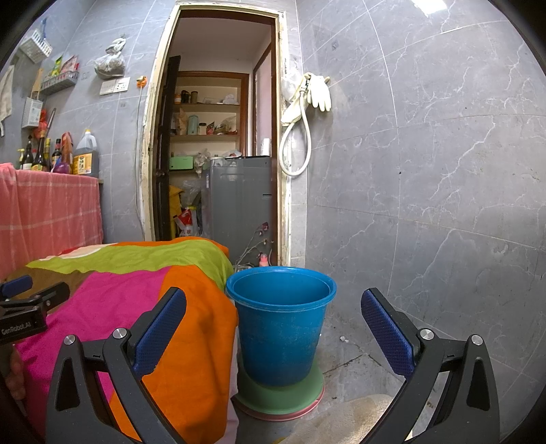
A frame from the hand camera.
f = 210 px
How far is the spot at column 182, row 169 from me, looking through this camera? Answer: 75.1 in
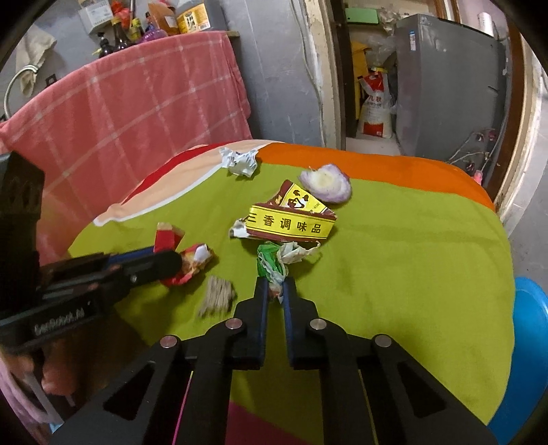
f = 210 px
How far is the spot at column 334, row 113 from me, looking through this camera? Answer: 21.4 in
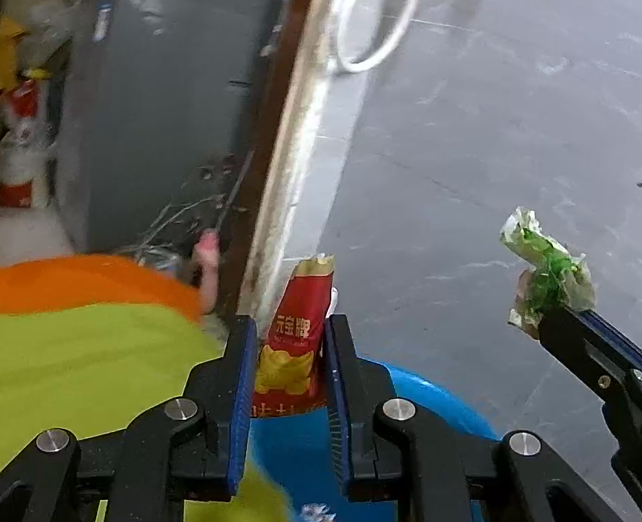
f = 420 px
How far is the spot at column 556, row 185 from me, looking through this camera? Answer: 22.8 in
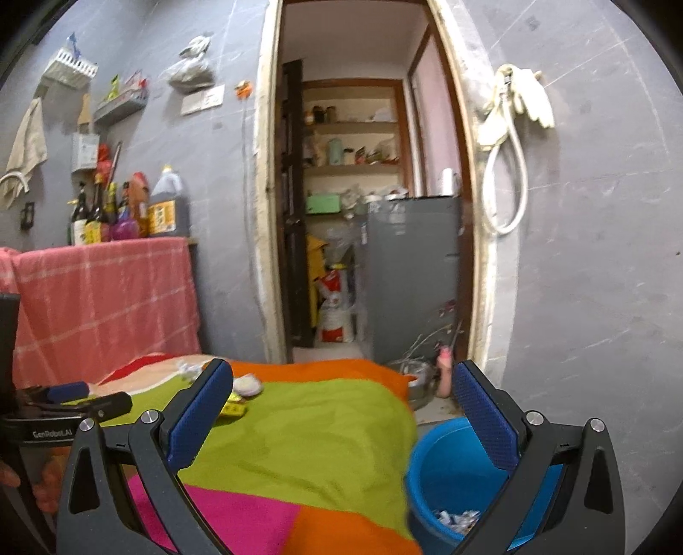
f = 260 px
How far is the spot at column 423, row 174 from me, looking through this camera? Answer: 69.4 in
